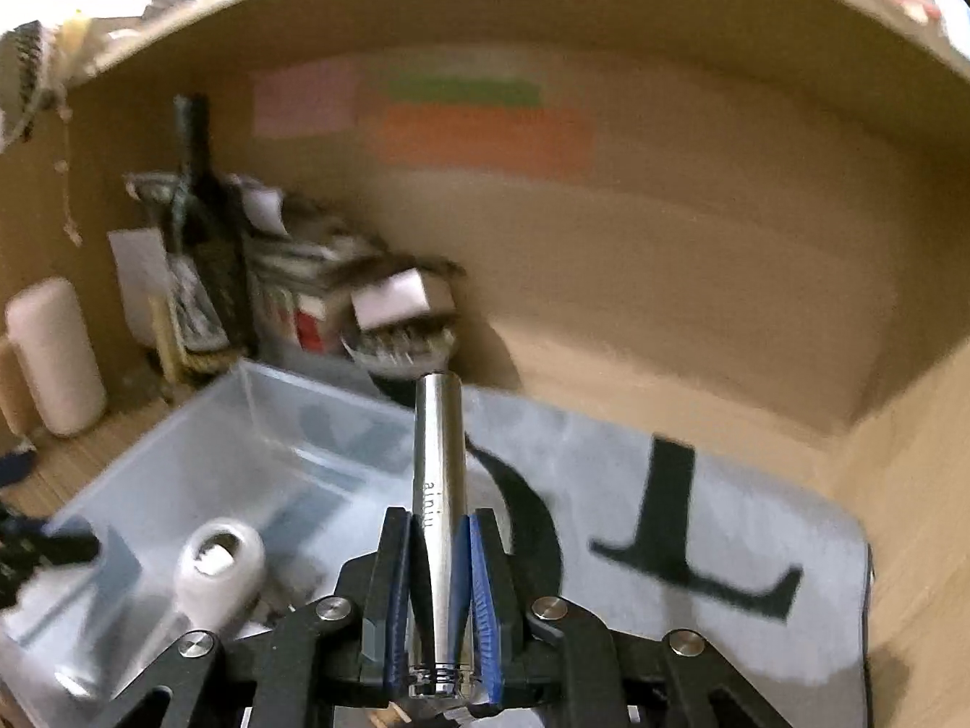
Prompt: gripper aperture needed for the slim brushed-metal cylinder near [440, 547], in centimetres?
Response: ~1.4 centimetres

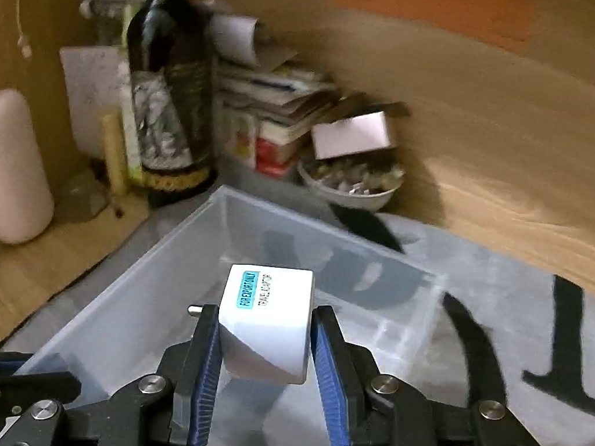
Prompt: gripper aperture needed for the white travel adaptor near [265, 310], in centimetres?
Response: ~2.9 centimetres

